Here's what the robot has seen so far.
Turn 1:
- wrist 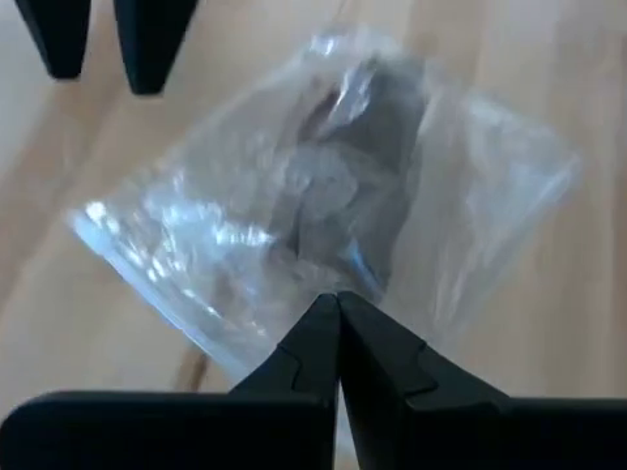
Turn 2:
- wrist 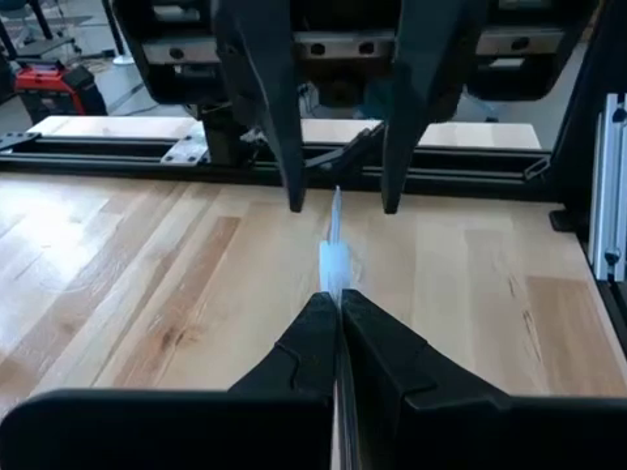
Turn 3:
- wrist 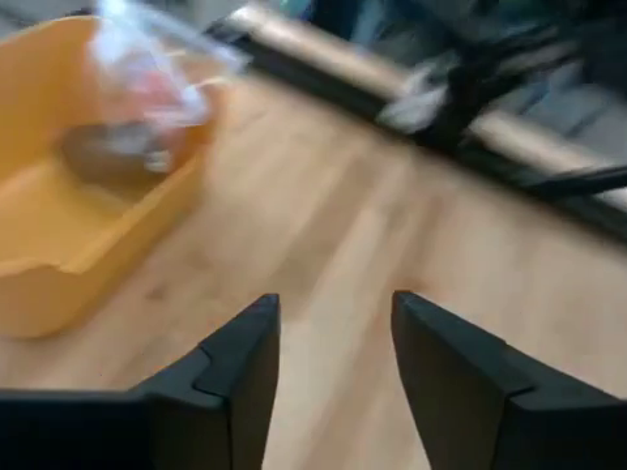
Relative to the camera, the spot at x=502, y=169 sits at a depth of 21.7 in.
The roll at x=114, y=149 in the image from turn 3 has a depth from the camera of 15.1 in.
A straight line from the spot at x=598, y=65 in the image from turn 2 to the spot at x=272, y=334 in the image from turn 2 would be 13.4 in long.
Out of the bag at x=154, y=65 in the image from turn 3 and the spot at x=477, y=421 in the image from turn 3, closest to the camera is the spot at x=477, y=421 in the image from turn 3.
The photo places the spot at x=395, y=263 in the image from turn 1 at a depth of 8.1 in.
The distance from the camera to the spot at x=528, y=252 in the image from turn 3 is 19.1 in.
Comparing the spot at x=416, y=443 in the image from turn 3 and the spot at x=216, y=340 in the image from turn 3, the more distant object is the spot at x=416, y=443 in the image from turn 3.
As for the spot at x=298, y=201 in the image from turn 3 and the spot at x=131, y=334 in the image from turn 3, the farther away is the spot at x=298, y=201 in the image from turn 3.
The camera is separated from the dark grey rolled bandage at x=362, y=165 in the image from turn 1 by 8.7 in.
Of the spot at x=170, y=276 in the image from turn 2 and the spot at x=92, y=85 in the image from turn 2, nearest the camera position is the spot at x=170, y=276 in the image from turn 2.
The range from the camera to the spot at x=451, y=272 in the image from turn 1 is 8.3 in.
